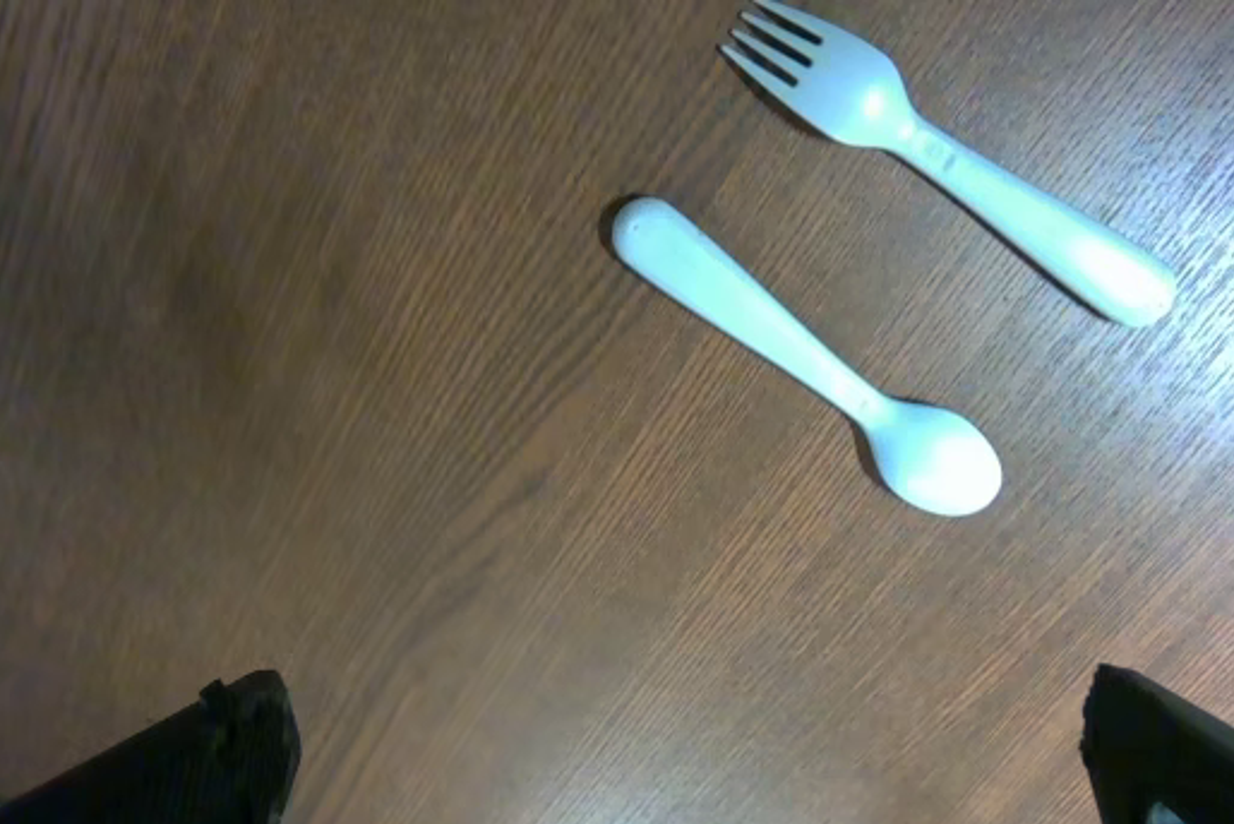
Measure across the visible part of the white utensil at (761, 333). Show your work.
Real span ≈ 15.5 cm
Edge pixels: (614, 227), (989, 498)
Apparent span = √((989 − 614)² + (498 − 227)²) = 463 px
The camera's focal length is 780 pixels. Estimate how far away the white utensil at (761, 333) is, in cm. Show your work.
Depth = focal length × real span / apparent span = 780 × 15.5 / 463 = 26.1 cm
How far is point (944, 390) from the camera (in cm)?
25.9
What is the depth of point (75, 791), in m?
0.07
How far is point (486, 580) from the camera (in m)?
0.29
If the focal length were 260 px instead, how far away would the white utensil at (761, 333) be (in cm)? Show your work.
Depth = focal length × real span / apparent span = 260 × 15.5 / 463 = 8.7 cm
